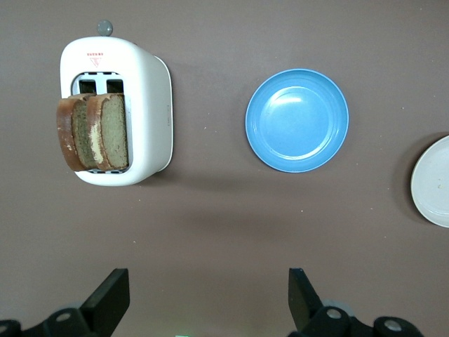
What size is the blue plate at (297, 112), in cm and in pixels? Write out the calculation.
Physical size ≈ 19.9 cm
Edges: (297, 69), (297, 172)
Size in the image = 172 - 69 = 103 px
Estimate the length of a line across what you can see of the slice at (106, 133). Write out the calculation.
Physical size ≈ 10.0 cm
Edges: (104, 94), (109, 170)
Size in the image = √((109 - 104)² + (170 - 94)²) = 76 px
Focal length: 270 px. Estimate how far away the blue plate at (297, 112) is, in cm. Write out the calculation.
Distance = focal length × physical size / size in the image = 270 × 19.9 / 103 = 52.2 cm
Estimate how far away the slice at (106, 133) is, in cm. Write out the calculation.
Distance = focal length × physical size / size in the image = 270 × 10.0 / 76 = 35.5 cm
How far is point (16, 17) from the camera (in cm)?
53.4
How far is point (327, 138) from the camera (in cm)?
54.0
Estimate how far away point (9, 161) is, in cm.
59.4
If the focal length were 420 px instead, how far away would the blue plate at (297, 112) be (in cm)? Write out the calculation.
Distance = focal length × physical size / size in the image = 420 × 19.9 / 103 = 81.1 cm
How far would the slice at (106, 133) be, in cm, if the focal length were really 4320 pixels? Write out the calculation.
Distance = focal length × physical size / size in the image = 4320 × 10.0 / 76 = 568.4 cm
